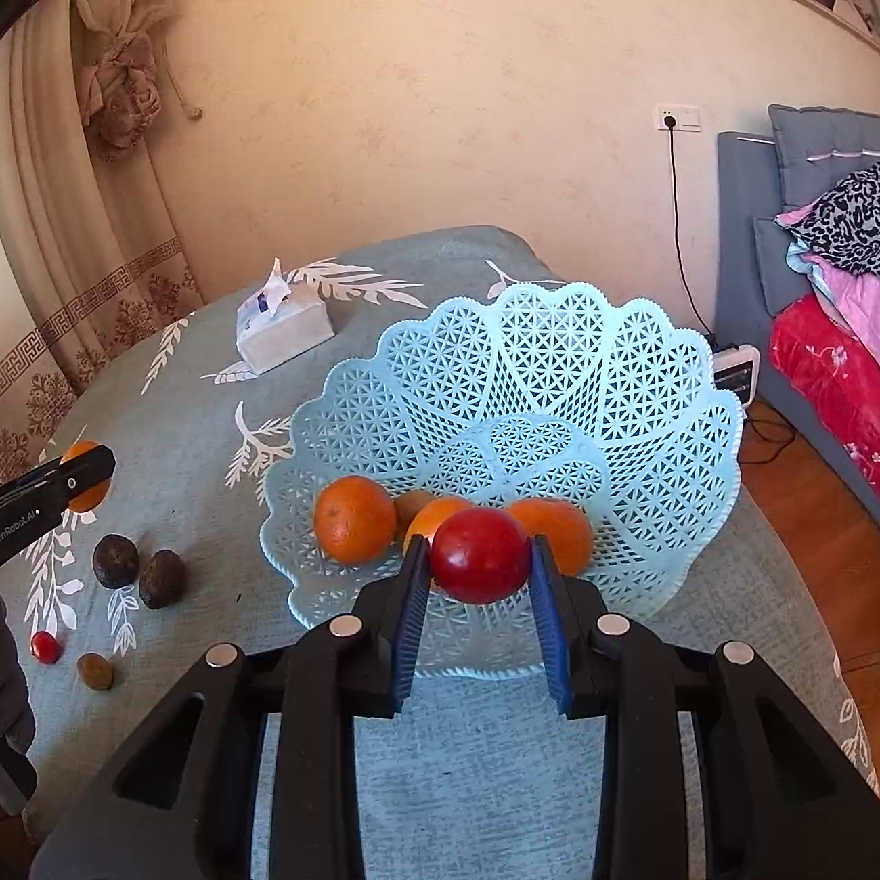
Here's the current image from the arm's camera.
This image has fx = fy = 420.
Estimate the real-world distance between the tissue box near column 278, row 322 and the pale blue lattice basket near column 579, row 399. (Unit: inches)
Somewhere around 11.4 in.

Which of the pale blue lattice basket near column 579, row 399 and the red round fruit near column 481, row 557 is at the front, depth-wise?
The closer one is the red round fruit.

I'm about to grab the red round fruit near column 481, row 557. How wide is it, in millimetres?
About 28 mm across.

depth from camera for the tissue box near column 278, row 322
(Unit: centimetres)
About 35.3 cm from the camera.

